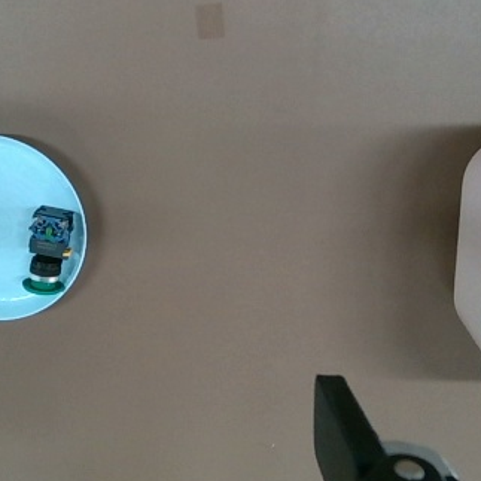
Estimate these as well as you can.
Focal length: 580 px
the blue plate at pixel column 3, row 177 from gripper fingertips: 41.4 centimeters.
